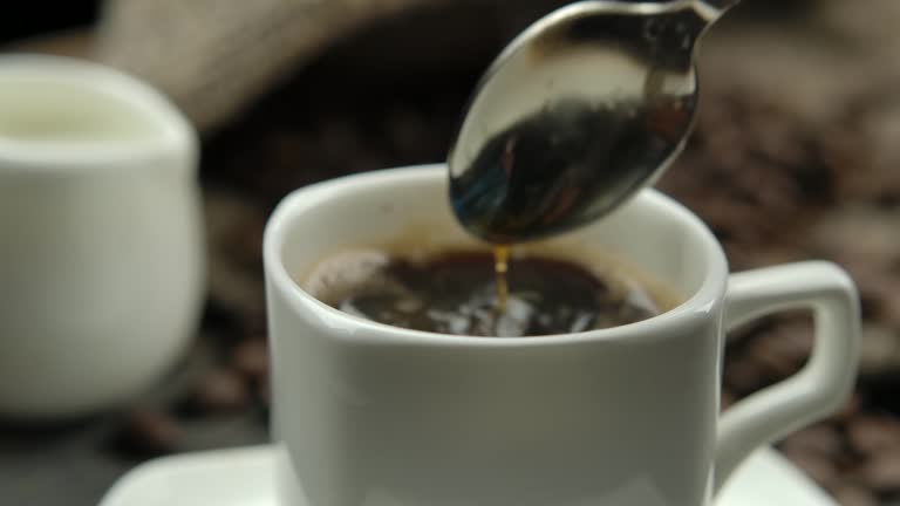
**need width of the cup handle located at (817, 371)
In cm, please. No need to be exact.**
2 centimetres

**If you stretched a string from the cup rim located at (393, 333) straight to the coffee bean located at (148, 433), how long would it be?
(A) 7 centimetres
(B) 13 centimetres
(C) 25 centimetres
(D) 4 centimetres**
B

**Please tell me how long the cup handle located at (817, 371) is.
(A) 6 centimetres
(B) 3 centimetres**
B

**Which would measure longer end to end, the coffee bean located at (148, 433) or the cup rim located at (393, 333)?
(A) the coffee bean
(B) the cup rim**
B

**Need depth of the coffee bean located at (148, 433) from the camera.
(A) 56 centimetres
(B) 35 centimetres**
B

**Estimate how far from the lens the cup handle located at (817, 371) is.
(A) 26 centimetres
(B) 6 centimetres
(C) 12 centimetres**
A

